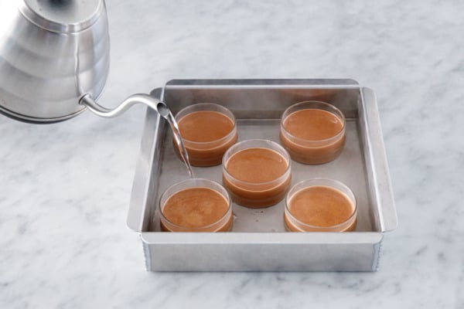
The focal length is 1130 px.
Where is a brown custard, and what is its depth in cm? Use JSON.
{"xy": [320, 210], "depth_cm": 110.8}
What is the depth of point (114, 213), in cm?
114.3
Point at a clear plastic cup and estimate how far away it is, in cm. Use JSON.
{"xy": [196, 207], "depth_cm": 111.4}
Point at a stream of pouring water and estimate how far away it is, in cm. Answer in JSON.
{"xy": [175, 134], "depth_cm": 113.2}
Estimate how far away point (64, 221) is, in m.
1.14
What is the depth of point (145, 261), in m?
1.08
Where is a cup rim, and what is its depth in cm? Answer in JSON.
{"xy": [199, 228], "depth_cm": 106.6}
